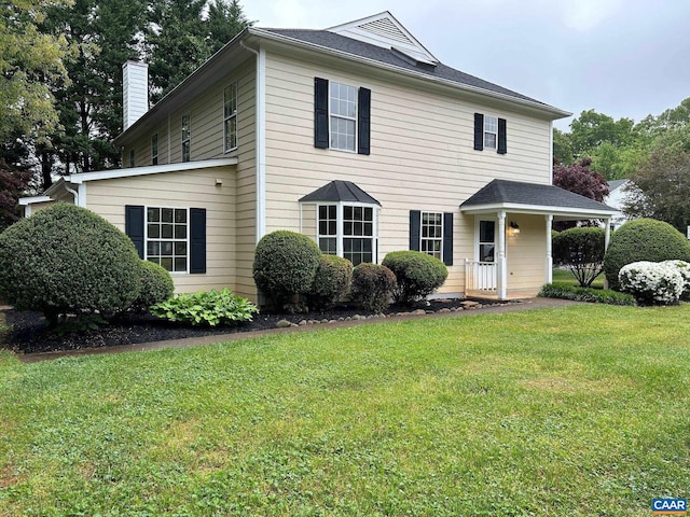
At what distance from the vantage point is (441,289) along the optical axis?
1168cm

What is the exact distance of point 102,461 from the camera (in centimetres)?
276

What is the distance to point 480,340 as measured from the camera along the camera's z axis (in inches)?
245

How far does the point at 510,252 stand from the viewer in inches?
518

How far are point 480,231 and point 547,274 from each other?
7.30ft

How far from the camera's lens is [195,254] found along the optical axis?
924cm

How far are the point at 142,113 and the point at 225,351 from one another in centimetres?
1291

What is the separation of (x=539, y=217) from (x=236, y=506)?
43.7 feet

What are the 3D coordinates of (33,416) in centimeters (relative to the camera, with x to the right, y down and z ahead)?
(-240, 122, 344)

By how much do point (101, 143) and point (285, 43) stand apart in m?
14.5

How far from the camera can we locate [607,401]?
12.4 ft

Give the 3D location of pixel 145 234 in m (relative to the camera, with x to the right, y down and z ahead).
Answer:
(-3.88, -0.47, 8.67)

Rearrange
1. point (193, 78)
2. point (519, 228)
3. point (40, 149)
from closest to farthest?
point (193, 78), point (519, 228), point (40, 149)

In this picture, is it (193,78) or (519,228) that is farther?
(519,228)

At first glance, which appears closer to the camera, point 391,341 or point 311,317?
point 391,341

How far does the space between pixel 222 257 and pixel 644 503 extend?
28.0 ft

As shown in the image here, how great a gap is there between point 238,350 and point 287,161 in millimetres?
4837

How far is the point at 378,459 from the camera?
9.15ft

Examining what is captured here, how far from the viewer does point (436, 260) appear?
10141mm

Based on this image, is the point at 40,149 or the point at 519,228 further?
the point at 40,149

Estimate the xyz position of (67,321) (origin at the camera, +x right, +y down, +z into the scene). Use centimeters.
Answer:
(-403, 91, 648)

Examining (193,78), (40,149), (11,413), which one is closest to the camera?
(11,413)

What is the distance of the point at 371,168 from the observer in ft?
34.2
